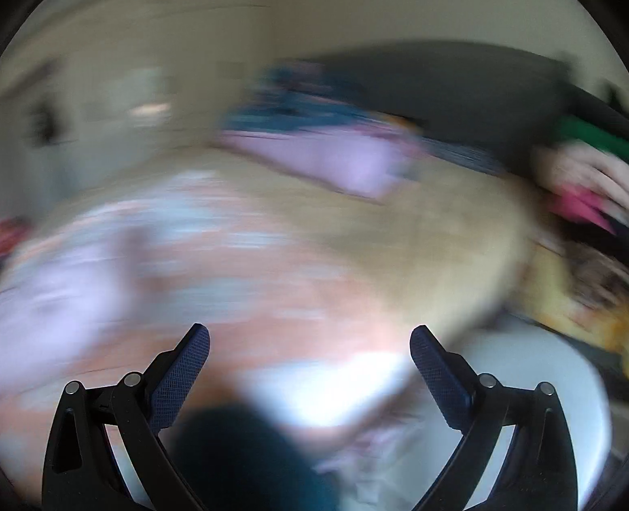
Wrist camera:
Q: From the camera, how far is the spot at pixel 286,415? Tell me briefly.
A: 170 mm.
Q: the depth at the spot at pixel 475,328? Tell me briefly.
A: Approximately 218 mm.
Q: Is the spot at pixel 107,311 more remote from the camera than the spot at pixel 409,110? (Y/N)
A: N.
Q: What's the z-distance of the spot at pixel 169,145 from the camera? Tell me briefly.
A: Somewhere near 2172 mm.
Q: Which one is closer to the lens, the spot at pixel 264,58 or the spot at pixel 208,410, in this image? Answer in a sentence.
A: The spot at pixel 208,410 is closer.
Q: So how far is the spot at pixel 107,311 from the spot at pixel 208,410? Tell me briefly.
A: Around 210 mm.
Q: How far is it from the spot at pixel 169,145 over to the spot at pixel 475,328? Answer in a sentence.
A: My estimate is 2909 mm.
